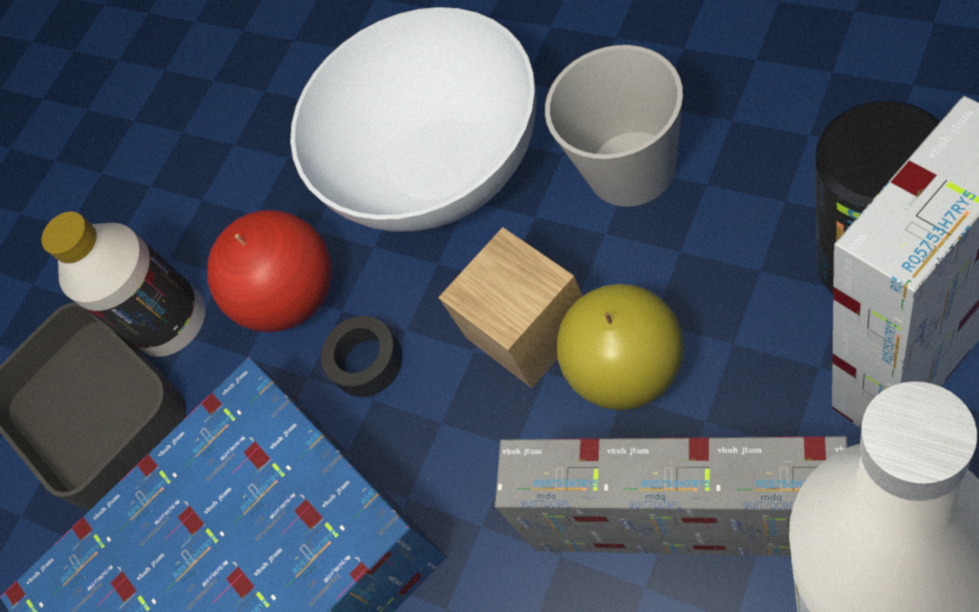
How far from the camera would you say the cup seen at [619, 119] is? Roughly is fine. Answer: 725 mm.
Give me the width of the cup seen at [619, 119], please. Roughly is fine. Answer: 82 mm.
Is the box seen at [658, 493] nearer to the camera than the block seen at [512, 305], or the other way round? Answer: The box.
